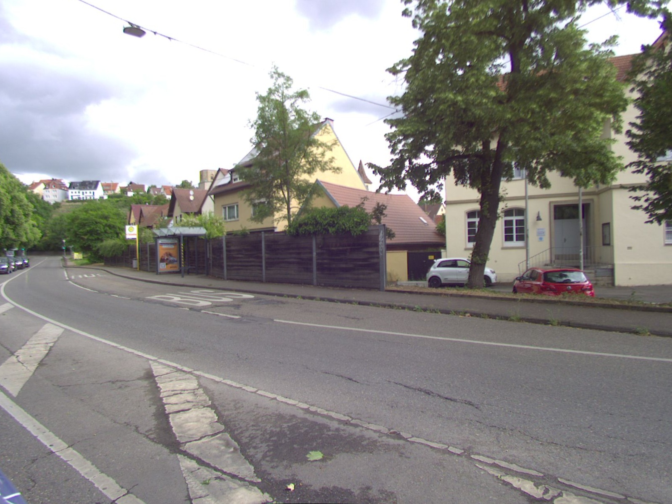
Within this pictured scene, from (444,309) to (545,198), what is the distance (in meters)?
17.0

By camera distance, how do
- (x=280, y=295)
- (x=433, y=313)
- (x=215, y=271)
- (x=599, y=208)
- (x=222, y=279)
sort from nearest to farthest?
(x=433, y=313) → (x=280, y=295) → (x=222, y=279) → (x=215, y=271) → (x=599, y=208)

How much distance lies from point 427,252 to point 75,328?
25.7 meters

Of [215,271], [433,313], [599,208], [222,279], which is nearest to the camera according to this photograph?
[433,313]

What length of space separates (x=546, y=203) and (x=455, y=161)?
10.8m

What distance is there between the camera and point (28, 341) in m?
7.20

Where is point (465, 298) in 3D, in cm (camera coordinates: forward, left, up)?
(1128, -340, -119)

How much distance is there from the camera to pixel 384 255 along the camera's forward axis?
13330 millimetres

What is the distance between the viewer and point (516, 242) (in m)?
24.3

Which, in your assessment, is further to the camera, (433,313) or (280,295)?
(280,295)

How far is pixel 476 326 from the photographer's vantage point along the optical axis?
830 cm

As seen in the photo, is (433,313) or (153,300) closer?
(433,313)

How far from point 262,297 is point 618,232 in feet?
56.4

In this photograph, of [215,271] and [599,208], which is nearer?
[215,271]

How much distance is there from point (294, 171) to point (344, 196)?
13282 mm

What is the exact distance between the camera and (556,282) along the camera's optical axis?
542 inches

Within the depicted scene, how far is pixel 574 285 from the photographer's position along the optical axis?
13.7 meters

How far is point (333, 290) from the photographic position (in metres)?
14.2

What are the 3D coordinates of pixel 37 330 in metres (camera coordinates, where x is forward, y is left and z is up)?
(8.24, 6.14, -1.57)

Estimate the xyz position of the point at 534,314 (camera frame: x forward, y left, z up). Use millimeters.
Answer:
(8768, -4000, -1231)

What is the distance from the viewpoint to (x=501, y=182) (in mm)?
13512

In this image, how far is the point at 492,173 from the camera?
13.6m

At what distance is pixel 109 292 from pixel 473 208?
1959 cm
